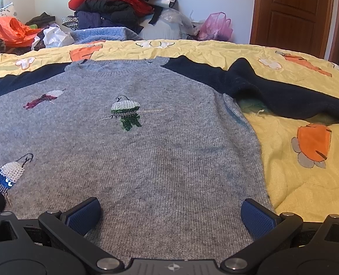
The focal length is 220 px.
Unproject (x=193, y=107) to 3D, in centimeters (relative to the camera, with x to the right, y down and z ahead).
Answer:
(2.9, -3.6, 25.5)

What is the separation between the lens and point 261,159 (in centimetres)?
17.5

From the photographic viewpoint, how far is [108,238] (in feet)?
0.389

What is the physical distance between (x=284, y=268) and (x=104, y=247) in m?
0.102

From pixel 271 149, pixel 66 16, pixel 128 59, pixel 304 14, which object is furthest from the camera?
pixel 66 16

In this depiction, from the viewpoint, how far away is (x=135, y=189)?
15.1 cm

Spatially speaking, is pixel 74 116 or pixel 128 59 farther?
pixel 128 59

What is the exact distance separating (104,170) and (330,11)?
2683 mm

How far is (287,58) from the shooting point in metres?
0.520

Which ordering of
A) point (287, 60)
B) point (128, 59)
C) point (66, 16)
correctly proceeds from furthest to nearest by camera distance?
point (66, 16) > point (287, 60) > point (128, 59)

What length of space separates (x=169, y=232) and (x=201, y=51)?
0.443m

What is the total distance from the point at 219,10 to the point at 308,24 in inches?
38.95

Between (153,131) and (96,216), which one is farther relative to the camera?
(153,131)

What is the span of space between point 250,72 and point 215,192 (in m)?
0.246

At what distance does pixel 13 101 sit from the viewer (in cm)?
27.8

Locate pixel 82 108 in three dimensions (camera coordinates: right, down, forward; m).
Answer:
(-0.106, -0.036, 0.249)

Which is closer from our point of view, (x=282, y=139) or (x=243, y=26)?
(x=282, y=139)

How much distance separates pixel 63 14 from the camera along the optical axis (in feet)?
6.945

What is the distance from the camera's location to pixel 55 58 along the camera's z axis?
0.448 m

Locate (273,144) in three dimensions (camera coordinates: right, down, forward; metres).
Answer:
(0.102, 0.007, 0.197)

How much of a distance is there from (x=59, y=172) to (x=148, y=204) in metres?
0.082

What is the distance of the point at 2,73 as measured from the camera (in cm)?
41.3

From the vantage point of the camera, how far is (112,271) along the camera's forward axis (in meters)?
0.051
